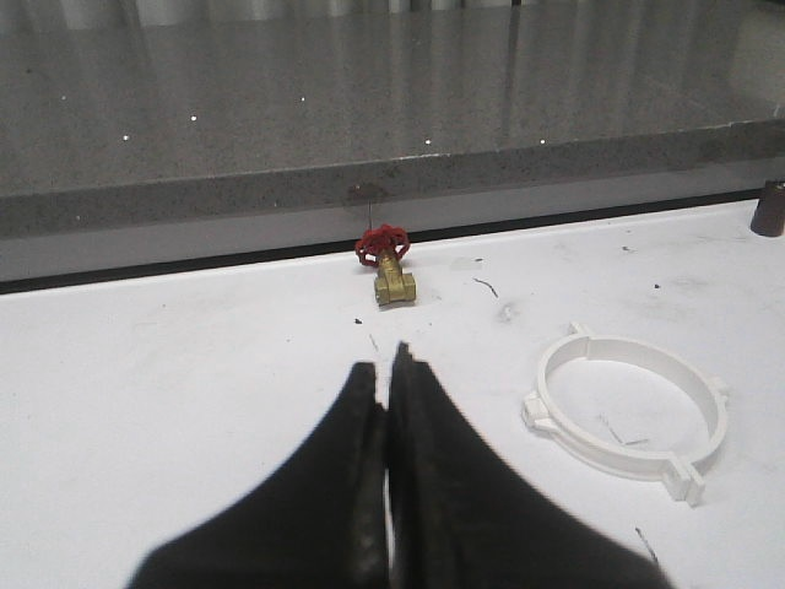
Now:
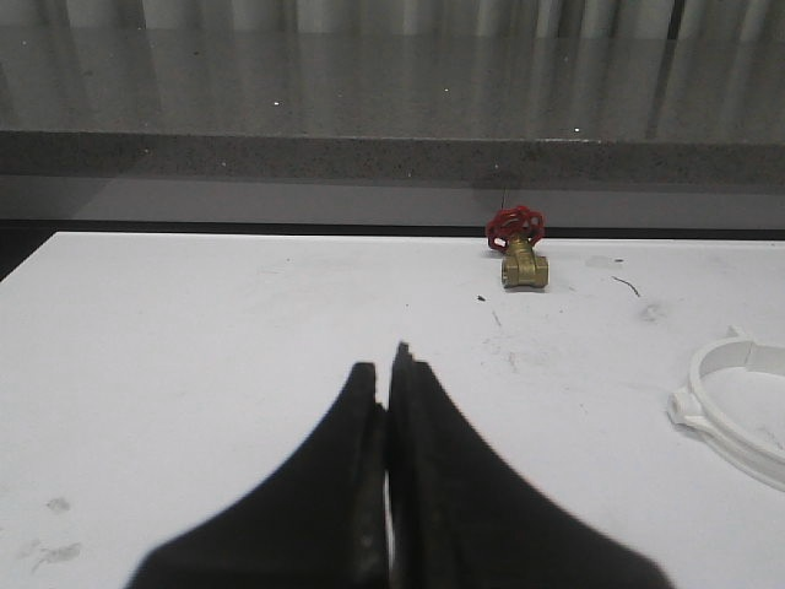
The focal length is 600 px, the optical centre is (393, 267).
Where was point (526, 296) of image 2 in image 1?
[399, 312]
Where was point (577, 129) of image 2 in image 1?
[428, 141]
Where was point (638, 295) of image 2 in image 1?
[496, 295]
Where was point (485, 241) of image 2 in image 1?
[356, 257]
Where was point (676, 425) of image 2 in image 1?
[529, 427]
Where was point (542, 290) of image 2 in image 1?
[413, 303]
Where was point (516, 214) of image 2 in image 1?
[382, 233]
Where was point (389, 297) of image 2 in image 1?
[270, 335]
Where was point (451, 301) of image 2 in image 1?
[330, 329]
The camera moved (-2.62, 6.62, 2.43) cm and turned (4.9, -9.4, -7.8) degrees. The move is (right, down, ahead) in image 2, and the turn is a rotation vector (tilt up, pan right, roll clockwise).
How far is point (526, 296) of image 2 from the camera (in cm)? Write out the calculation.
Match in image 1: (399, 312)
Lens distortion: small
Corrected for the turn = (399, 312) rotated by (-4.9, 9.4, 7.8) degrees = (489, 372)
Shift in y = 372 − 296 = 76 px
Pixels from centre = 372 − 267 = 105 px
Depth = (focal length × move down − pixels from centre × move ahead) ÷ shift = (600 × 6.62 − 105 × 2.43) ÷ 76 = (3972 − 255.15) ÷ 76 = 3716.85 ÷ 76 = 48.9 cm
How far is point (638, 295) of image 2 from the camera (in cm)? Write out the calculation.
Match in image 1: (496, 295)
Lens distortion: small
Corrected for the turn = (496, 295) rotated by (-4.9, 9.4, 7.8) degrees = (594, 370)
Shift in y = 370 − 295 = 75 px
Pixels from centre = 370 − 267 = 103 px
Depth = (focal length × move down − pixels from centre × move ahead) ÷ shift = (600 × 6.62 − 103 × 2.43) ÷ 75 = (3972 − 250.29) ÷ 75 = 3721.71 ÷ 75 = 49.6 cm
